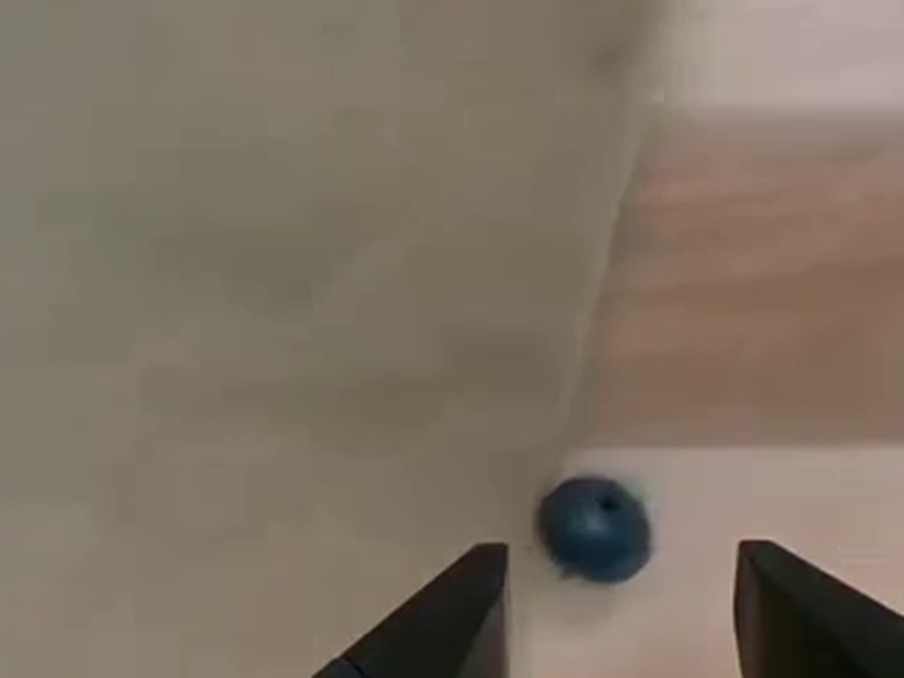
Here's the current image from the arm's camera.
To grasp the small dark ball, what opening width is needed (inches)? Answer in a sentence.
=> Measured across, the small dark ball comes to 0.6 inches.
At what distance from the camera does the tan cloth appear (inches)? Answer in a sentence.
=> From the look of it, the tan cloth is 4.1 inches from the camera.
